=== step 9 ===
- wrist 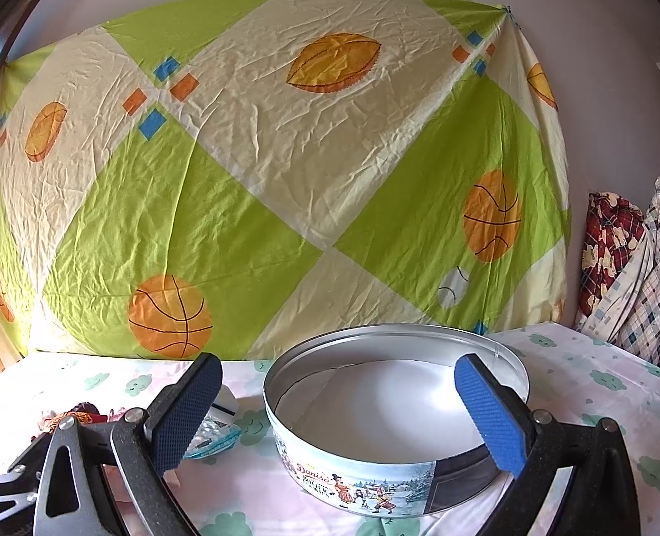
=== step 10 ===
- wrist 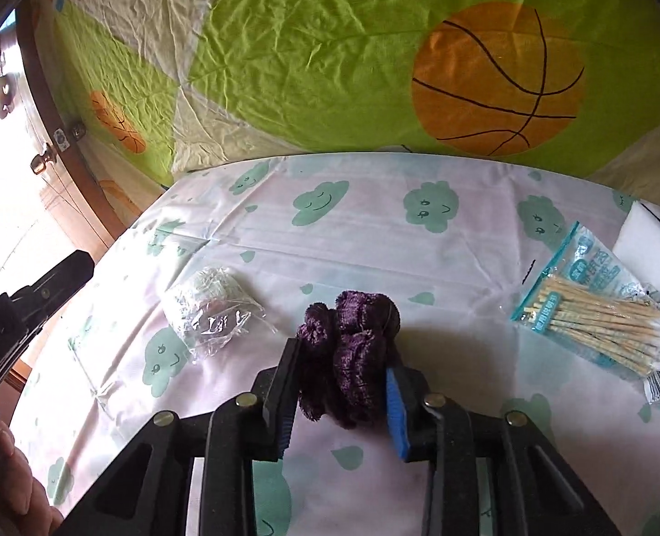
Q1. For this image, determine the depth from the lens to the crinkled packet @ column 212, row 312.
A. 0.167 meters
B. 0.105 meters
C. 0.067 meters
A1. A

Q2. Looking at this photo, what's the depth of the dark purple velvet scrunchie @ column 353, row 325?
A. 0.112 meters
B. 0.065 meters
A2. A

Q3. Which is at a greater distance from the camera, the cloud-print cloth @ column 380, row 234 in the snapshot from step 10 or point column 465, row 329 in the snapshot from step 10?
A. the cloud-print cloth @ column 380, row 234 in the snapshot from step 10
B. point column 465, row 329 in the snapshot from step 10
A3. A

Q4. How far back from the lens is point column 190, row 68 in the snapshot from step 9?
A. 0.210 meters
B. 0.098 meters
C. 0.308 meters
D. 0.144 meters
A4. C

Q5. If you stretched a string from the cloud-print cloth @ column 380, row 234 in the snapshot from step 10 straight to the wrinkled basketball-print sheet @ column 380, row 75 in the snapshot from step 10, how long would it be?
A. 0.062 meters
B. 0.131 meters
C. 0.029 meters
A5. B

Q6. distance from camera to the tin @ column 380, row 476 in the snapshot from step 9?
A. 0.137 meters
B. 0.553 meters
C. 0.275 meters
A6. A

